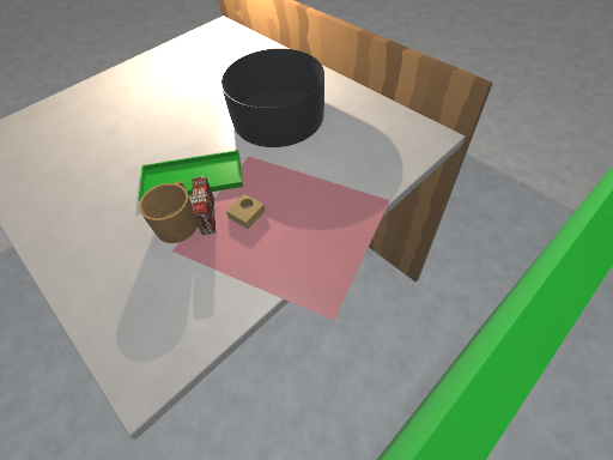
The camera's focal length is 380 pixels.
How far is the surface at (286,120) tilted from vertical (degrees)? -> 1 deg
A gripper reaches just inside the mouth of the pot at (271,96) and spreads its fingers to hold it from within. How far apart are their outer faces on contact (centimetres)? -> 25.7 cm
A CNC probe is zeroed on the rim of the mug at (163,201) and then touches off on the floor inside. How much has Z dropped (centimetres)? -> 8.2 cm
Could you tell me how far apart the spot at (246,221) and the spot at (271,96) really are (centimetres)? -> 46.5 cm
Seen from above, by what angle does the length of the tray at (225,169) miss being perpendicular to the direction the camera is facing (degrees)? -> 10 deg
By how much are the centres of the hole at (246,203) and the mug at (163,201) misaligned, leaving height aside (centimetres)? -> 16.1 cm
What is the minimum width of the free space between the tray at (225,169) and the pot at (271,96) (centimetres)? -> 4.8 cm
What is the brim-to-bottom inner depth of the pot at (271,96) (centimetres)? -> 11.6 cm
